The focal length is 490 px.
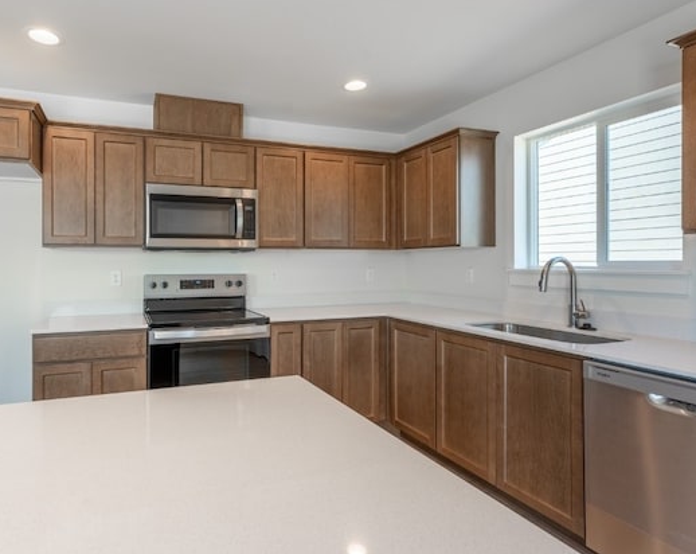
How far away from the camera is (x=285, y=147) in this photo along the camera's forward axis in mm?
3571

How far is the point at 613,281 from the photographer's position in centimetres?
252

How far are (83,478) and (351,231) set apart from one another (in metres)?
3.12

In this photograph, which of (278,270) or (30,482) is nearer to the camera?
(30,482)

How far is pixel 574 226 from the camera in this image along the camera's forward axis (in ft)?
9.38

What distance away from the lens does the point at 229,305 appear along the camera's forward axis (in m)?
3.65

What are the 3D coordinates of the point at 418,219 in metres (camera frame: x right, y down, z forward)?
(0.52, -0.43, 3.67)

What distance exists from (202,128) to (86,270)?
49.7 inches

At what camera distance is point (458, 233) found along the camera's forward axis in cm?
324

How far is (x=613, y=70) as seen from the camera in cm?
251

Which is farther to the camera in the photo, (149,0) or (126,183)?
(126,183)

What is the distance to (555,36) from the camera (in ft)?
8.11

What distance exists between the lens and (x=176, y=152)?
3.24 m

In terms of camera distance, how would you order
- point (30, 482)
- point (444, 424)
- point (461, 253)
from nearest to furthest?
point (30, 482), point (444, 424), point (461, 253)

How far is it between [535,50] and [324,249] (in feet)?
6.56

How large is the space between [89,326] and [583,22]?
3043mm

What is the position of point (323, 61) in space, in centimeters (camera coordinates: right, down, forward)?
(-14, -120, 272)

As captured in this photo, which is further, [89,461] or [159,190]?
[159,190]

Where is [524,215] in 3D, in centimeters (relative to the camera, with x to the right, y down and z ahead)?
(113, -39, 318)

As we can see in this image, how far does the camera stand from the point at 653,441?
1.76m

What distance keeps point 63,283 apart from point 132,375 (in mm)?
990

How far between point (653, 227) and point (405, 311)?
5.40 ft

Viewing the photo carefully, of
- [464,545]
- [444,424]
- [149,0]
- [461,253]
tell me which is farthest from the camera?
[461,253]
